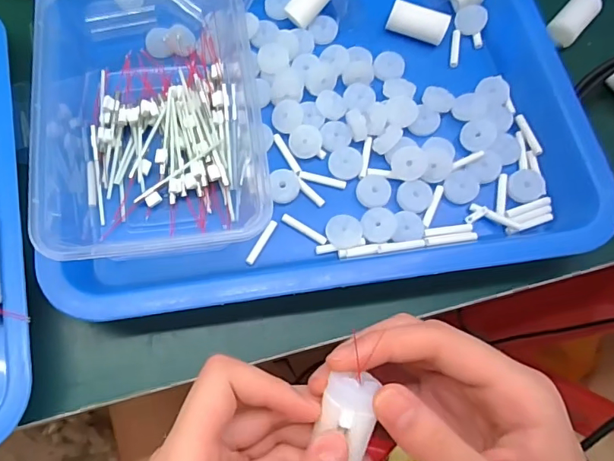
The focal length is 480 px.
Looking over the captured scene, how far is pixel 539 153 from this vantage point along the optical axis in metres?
0.328

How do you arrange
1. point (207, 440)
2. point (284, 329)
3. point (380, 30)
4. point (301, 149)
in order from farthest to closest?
1. point (380, 30)
2. point (301, 149)
3. point (284, 329)
4. point (207, 440)

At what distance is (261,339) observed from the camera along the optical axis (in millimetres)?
277

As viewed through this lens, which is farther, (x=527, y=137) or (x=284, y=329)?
(x=527, y=137)

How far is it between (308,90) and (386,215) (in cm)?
9.9

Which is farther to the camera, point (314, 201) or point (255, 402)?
point (314, 201)

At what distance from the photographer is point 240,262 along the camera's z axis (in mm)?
283

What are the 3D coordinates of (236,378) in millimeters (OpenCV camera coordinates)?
(-27, 56, 178)

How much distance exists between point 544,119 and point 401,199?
10.7 centimetres

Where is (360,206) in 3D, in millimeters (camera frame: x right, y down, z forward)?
(32, -15, 304)

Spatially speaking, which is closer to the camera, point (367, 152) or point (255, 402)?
point (255, 402)

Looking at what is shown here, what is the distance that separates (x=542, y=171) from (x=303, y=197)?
0.156m

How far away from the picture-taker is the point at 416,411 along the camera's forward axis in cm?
18.0

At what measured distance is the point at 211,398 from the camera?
0.570 feet

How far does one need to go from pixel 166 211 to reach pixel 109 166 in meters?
0.047

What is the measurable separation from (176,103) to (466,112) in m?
0.190

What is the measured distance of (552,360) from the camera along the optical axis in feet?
3.337

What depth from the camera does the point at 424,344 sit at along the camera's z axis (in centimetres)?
19.0

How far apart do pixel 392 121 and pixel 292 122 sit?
0.063 metres

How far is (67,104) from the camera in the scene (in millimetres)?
299

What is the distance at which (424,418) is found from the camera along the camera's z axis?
7.09 inches

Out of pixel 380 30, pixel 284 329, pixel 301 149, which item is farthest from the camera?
pixel 380 30

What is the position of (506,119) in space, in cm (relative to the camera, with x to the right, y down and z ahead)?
(12.9, -7.3, 33.5)
